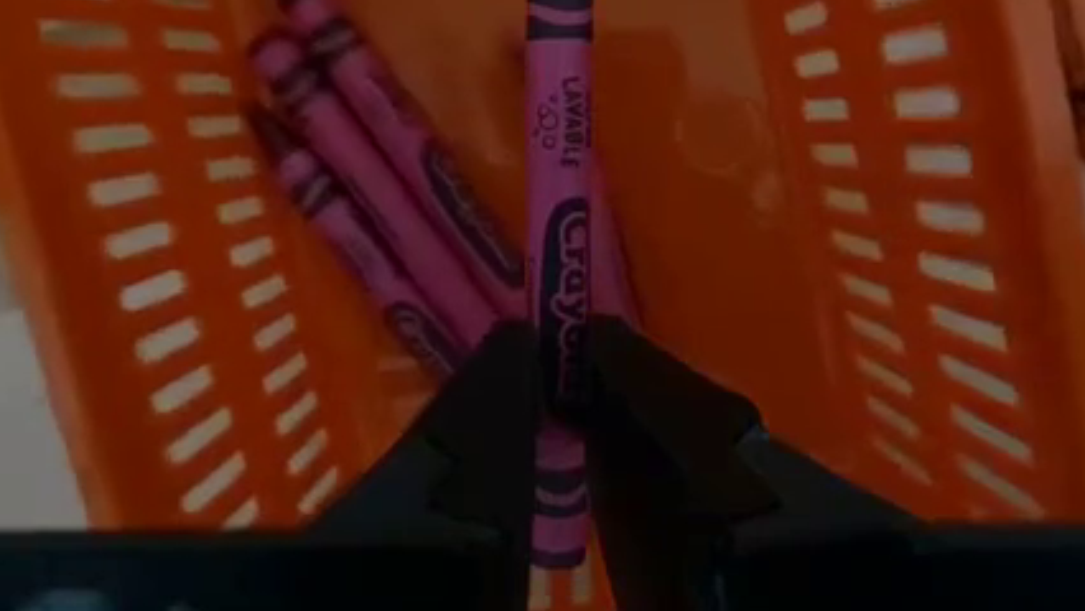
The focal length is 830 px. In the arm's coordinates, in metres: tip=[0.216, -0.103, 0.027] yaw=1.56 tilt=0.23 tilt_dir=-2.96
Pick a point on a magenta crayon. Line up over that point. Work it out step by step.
Magenta crayon: at (559, 151)
Spot straight below the gripper: (556, 291)
Offset right in the picture ≈ -0.001 m
Offset up in the picture ≈ 0.026 m
Picture right, in the arm's axes = (cos(yaw), sin(yaw)) = (cos(1.56), sin(1.56)) = (0.011, 1.000)
Picture up, in the arm's axes = (-sin(yaw), cos(yaw)) = (-1.000, 0.011)
Move = offset right × picture right + offset up × picture up = -0.001 × (0.011, 1.000) + 0.026 × (-1.000, 0.011) = (-0.026, -0.001) m
Goal = tip + move = (0.216, -0.103) + (-0.026, -0.001) = (0.190, -0.104) m
Distance to move = √((-0.026)² + (-0.001)²) = 0.026 m
Lined up before the move (within 0.02 m)? 0.026 ≥ 0.02, so no
